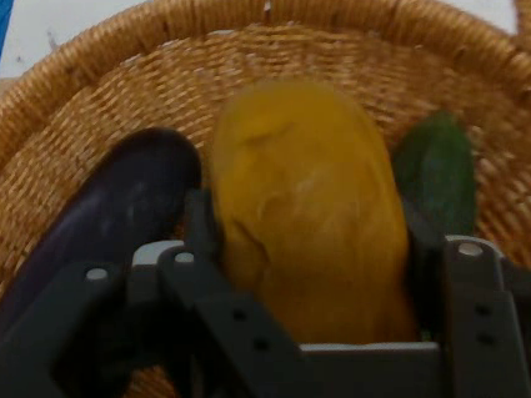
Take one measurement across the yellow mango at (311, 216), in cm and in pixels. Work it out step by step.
True size: about 4.1 cm
Edge pixels: (223, 234), (400, 199)
Size in pixels = sqrt((400 - 223)^2 + (234 - 199)^2) = 180 px
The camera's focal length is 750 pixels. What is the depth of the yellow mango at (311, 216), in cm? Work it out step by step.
Distance from the camera = focal length * true size / size in pixels = 750 * 4.1 / 180 = 17.1 cm
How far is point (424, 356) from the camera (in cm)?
11.7
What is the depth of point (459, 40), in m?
0.253
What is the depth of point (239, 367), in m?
0.103
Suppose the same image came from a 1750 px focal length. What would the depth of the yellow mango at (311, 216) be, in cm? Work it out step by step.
Distance from the camera = focal length * true size / size in pixels = 1750 * 4.1 / 180 = 39.9 cm
